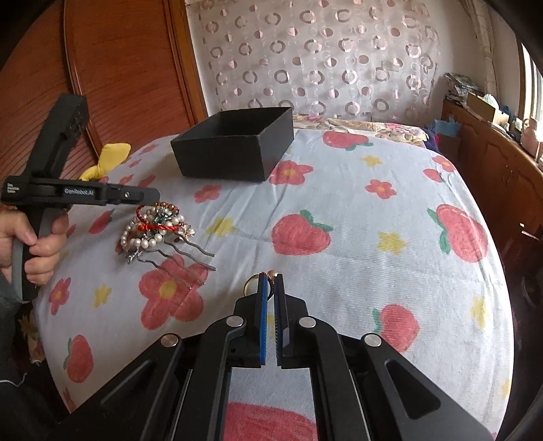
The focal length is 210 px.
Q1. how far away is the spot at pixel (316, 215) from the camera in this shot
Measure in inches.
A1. The estimated depth of the spot at pixel (316, 215) from the camera is 7.3 inches.

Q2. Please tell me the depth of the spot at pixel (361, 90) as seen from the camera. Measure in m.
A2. Along the camera's viewing axis, the spot at pixel (361, 90) is 1.476 meters out.

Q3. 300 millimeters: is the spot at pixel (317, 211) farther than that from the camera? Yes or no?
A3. no

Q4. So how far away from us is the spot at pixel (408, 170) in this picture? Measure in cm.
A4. The spot at pixel (408, 170) sits 22.4 centimeters from the camera.

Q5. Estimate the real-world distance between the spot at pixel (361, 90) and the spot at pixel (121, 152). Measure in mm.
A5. Between the spot at pixel (361, 90) and the spot at pixel (121, 152), the distance is 1913 millimeters.

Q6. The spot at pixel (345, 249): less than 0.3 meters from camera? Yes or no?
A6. yes

